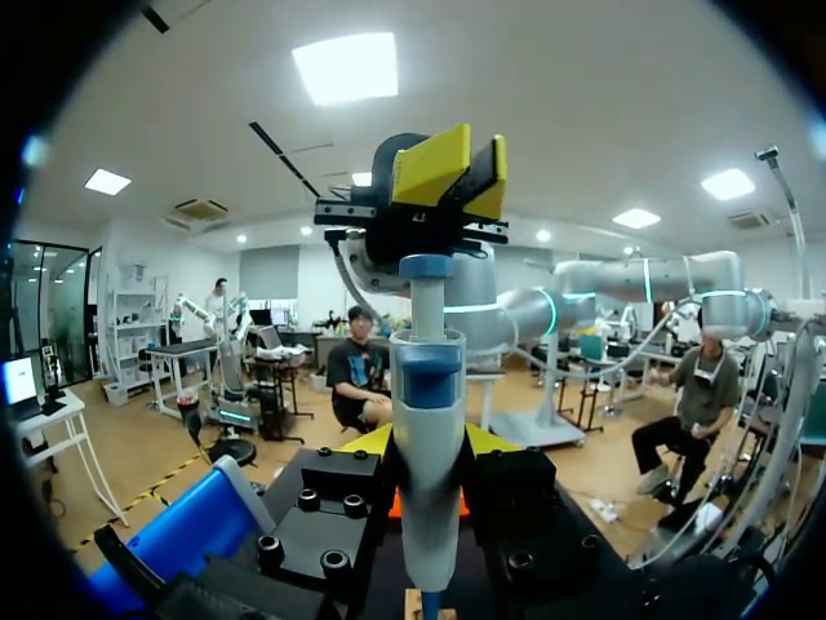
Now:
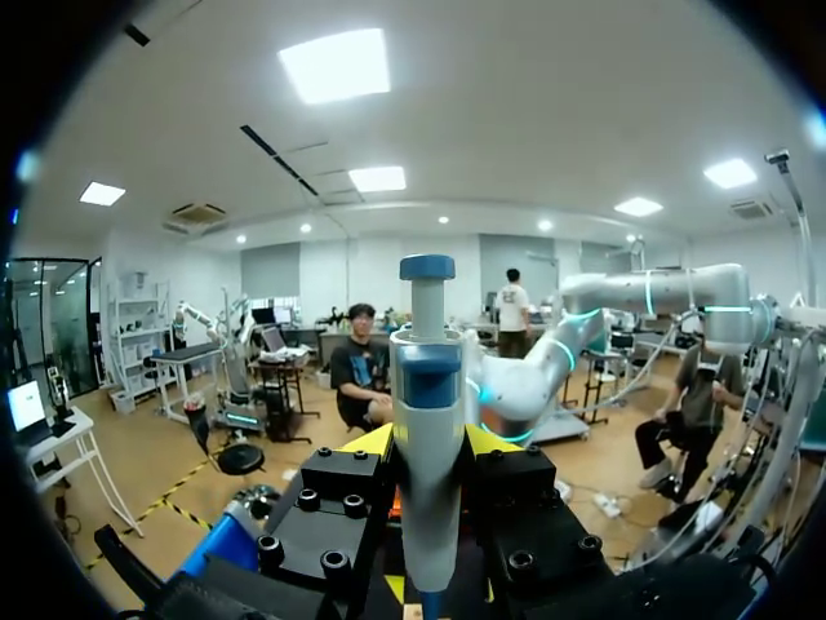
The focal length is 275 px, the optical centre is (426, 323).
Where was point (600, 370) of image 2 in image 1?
[596, 381]
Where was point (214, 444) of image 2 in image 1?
[206, 440]
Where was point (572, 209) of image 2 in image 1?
[571, 220]
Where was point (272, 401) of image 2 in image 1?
[267, 399]
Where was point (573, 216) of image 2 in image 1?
[572, 226]
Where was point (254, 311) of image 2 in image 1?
[251, 311]
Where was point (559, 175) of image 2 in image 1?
[559, 184]
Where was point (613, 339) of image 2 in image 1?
[609, 348]
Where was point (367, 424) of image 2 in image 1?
[361, 424]
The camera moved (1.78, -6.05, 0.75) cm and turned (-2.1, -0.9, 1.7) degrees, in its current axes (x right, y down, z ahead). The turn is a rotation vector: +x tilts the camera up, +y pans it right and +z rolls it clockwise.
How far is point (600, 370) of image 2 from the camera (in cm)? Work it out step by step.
Same point in image 1: (596, 381)
Lens distortion: too large to triangulate
Depth by eye: about 385.3 cm
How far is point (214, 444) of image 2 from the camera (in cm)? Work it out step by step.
Same point in image 1: (206, 440)
Lens distortion: too large to triangulate
Depth by eye: about 176.3 cm
